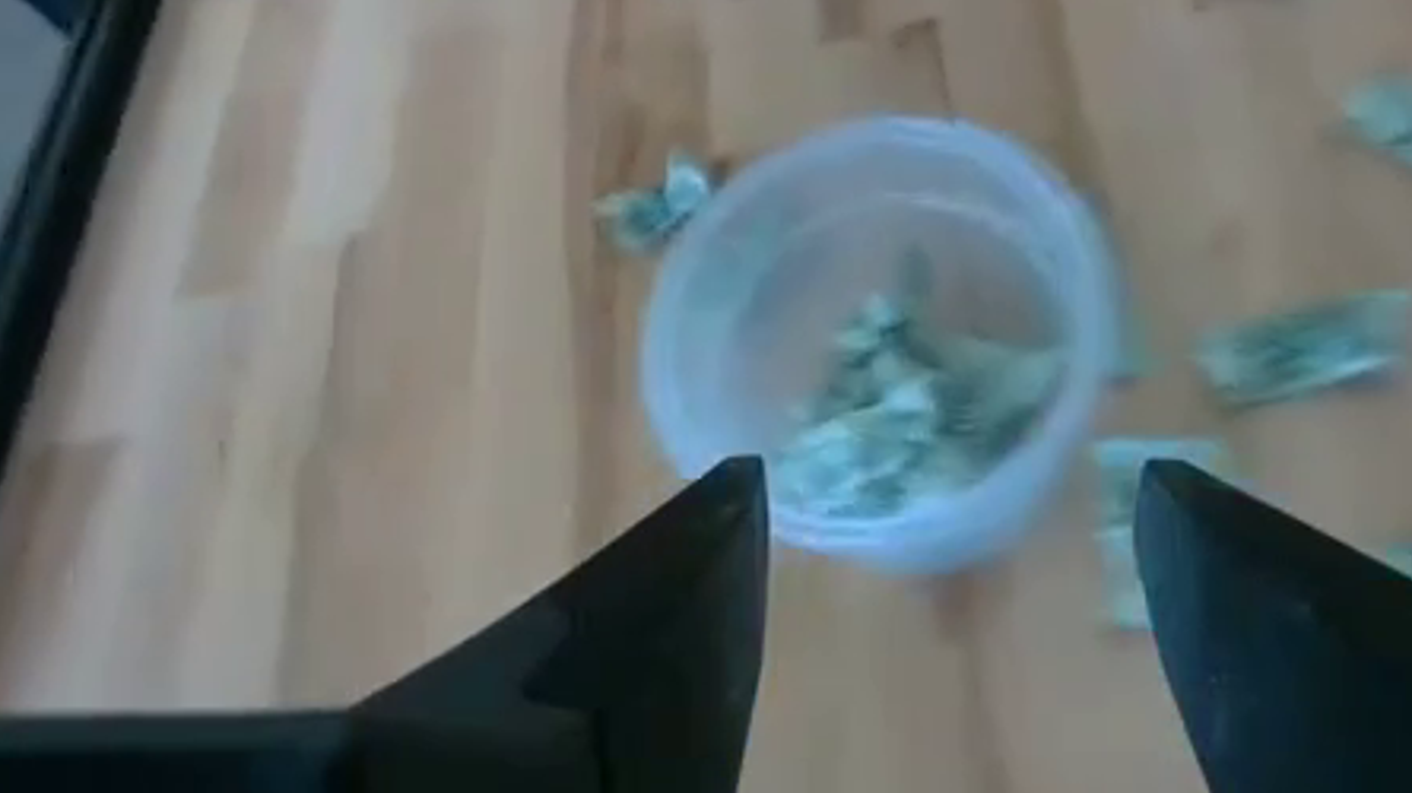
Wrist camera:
Query: From this vantage point, how far off is the small packet at pixel [1286, 356]?
Result: 28.5 cm
Query: From this vantage point, how far off is the translucent white cup?
Result: 26.2 cm
Query: how wide the small packet at pixel [1286, 356] is?
Result: 2.3 cm
